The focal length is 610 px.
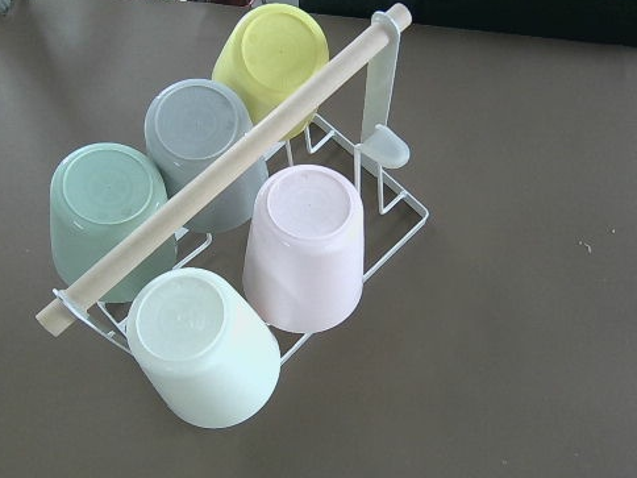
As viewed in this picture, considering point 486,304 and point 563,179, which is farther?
point 563,179

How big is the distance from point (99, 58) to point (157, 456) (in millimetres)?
336

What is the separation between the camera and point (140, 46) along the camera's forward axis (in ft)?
1.77

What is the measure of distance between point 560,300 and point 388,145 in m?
0.22

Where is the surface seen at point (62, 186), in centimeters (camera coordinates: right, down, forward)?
(-13.0, -2.7, 31.3)

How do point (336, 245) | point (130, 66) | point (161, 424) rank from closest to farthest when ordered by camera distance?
point (336, 245) → point (161, 424) → point (130, 66)

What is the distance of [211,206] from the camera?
374 millimetres

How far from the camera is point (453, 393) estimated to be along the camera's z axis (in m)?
0.44

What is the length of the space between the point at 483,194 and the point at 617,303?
13.2cm

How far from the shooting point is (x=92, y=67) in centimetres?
53.3

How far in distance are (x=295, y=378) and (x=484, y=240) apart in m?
0.18

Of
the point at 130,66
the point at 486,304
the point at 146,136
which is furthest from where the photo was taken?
the point at 130,66

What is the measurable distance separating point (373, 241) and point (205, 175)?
0.671 ft

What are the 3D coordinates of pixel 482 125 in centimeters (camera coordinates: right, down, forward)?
(13.7, -9.4, 51.7)

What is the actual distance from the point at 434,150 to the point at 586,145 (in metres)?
0.13

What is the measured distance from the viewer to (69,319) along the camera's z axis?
0.28 meters

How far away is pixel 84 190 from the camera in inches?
12.40

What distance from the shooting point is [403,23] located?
13.37 inches

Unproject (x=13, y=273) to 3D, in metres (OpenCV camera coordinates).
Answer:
(-0.234, 0.026, 0.471)

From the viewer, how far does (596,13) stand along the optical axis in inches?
20.48

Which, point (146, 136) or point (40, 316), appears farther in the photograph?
point (146, 136)

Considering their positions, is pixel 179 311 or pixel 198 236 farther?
pixel 198 236

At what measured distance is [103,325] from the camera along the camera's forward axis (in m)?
0.46
